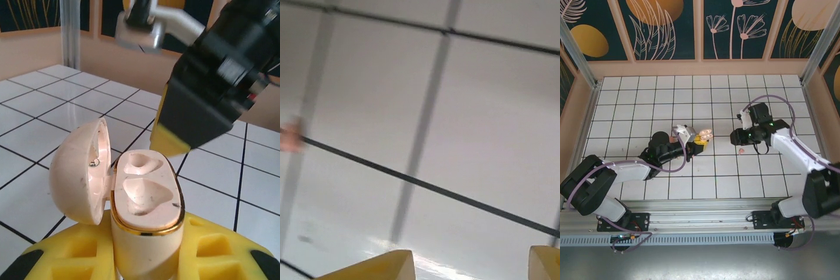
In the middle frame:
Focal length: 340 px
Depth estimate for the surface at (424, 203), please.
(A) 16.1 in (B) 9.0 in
B
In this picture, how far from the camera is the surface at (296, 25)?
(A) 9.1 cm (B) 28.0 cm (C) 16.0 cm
B
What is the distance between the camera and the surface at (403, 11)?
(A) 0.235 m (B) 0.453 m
A
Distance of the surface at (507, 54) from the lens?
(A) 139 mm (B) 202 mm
B
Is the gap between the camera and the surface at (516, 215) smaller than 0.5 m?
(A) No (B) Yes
B
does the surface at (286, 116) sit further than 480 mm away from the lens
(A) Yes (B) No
B
